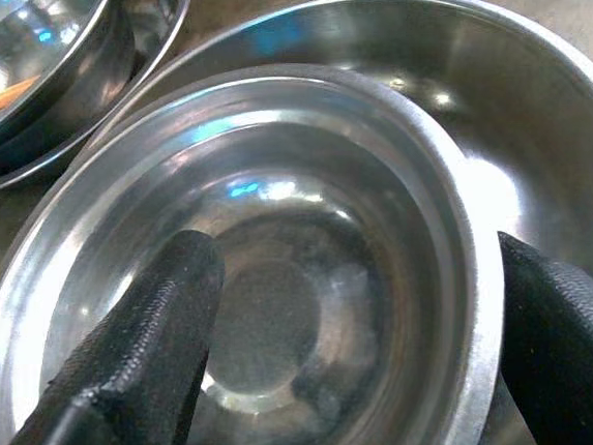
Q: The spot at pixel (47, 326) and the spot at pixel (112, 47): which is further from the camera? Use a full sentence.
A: When the spot at pixel (47, 326) and the spot at pixel (112, 47) are compared by camera distance, the farther is the spot at pixel (112, 47).
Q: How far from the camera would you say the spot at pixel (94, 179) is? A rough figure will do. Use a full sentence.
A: The distance between the lens and the spot at pixel (94, 179) is 14 cm.
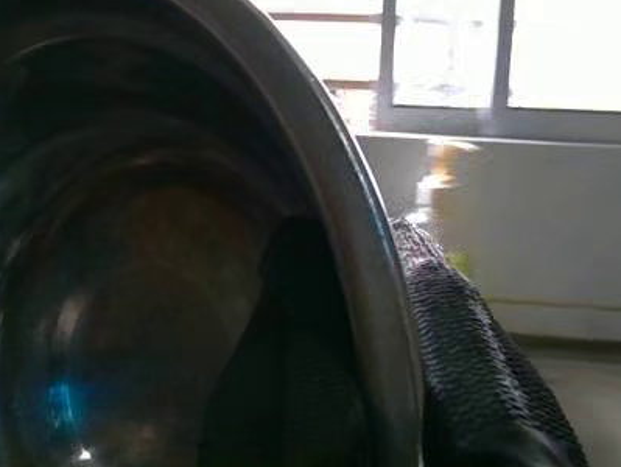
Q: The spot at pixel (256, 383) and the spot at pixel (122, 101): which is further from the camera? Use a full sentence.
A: When the spot at pixel (256, 383) and the spot at pixel (122, 101) are compared by camera distance, the farther is the spot at pixel (122, 101).
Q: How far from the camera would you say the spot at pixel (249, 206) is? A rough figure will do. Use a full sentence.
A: The distance between the lens and the spot at pixel (249, 206) is 12 cm.
